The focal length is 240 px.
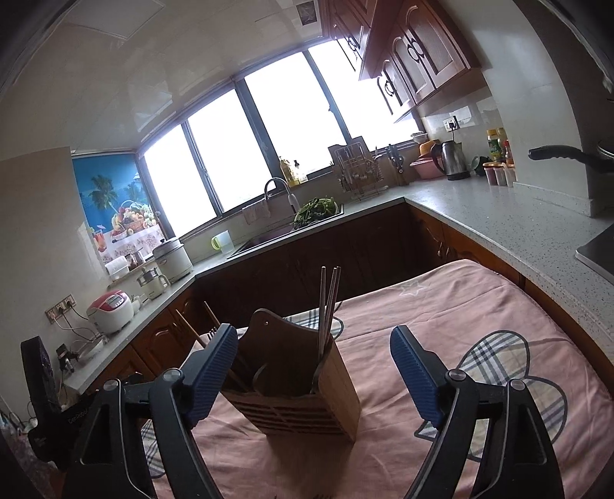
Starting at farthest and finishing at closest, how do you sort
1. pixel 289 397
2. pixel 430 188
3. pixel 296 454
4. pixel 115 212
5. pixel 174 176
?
pixel 174 176
pixel 115 212
pixel 430 188
pixel 296 454
pixel 289 397

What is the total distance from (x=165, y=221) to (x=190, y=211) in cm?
33.6

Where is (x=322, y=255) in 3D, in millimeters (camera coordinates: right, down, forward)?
(61, -47, 1347)

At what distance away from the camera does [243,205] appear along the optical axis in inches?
79.54

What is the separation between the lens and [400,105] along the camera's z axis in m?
1.200

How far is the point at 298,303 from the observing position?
1493mm

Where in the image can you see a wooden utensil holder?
[303,392]

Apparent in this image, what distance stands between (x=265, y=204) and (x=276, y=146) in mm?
547

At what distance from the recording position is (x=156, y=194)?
2.082 meters

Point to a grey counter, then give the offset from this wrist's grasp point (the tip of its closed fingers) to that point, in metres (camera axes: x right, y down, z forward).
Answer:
(499, 219), offset (0.499, -0.154, 0.348)

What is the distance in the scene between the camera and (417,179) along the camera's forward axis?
1507 millimetres

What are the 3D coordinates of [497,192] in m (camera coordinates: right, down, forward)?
(0.690, -0.263, 0.653)

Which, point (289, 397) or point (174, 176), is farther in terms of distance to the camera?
point (174, 176)

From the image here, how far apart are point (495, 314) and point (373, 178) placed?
1.373m

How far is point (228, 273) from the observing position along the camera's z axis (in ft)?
4.786

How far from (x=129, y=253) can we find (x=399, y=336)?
2.271m

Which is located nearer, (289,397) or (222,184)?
(289,397)

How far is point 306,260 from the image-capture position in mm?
1369

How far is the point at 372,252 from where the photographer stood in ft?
4.291
